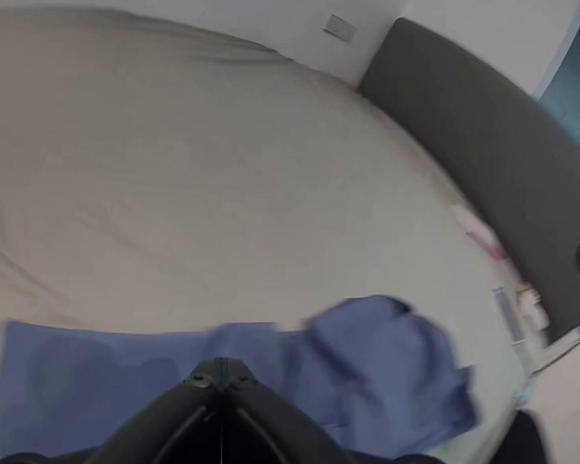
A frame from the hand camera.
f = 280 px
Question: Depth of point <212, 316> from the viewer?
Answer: Close to 226 mm.

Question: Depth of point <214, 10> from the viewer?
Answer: Close to 936 mm.

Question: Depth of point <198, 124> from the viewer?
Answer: Close to 416 mm.

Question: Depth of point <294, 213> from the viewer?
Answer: Close to 376 mm.

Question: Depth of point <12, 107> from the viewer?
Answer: Close to 244 mm.

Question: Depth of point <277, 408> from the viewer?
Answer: Close to 76 mm.

